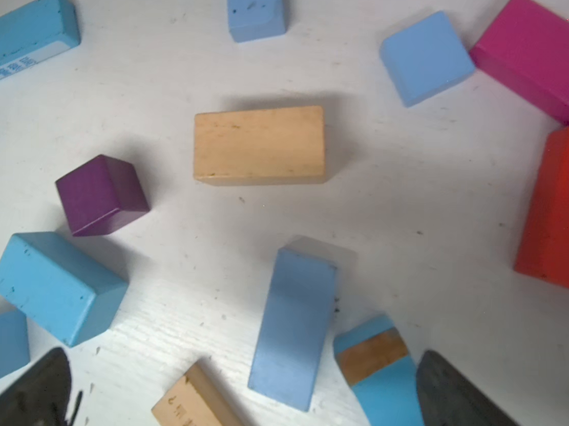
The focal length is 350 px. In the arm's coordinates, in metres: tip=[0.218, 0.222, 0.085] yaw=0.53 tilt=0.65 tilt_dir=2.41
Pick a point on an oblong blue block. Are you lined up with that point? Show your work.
Oblong blue block: pixel (293, 326)
Going straight down, the gripper lands at: (278, 316)
Offset right in the picture ≈ 0.007 m
Offset up in the picture ≈ -0.004 m
Picture right, in the arm's axes = (cos(yaw), sin(yaw)) = (cos(0.53), sin(0.53)) = (0.863, 0.506)
Picture up, in the arm's axes = (-sin(yaw), cos(yaw)) = (-0.506, 0.863)
Move = offset right × picture right + offset up × picture up = 0.007 × (0.863, 0.506) + (-0.004) × (-0.506, 0.863) = (0.008, 0.000) m
Target = tip + move = (0.218, 0.222) + (0.008, 0.000) = (0.226, 0.222) m
Length of the move = √(0.008² + 0.000²) = 0.008 m
Lined up (within 0.02 m)? 0.008 < 0.02, so yes
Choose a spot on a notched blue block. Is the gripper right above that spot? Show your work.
Notched blue block: pixel (382, 390)
Going straight down, the gripper lands at: (278, 316)
Offset right in the picture ≈ 0.044 m
Offset up in the picture ≈ -0.024 m
Picture right, in the arm's axes = (cos(yaw), sin(yaw)) = (cos(0.53), sin(0.53)) = (0.863, 0.506)
Picture up, in the arm's axes = (-sin(yaw), cos(yaw)) = (-0.506, 0.863)
Move = offset right × picture right + offset up × picture up = 0.044 × (0.863, 0.506) + (-0.024) × (-0.506, 0.863) = (0.050, 0.002) m
Target = tip + move = (0.218, 0.222) + (0.050, 0.002) = (0.268, 0.224) m
Length of the move = √(0.050² + 0.002²) = 0.050 m
Lined up (within 0.02 m)? 0.050 ≥ 0.02, so no
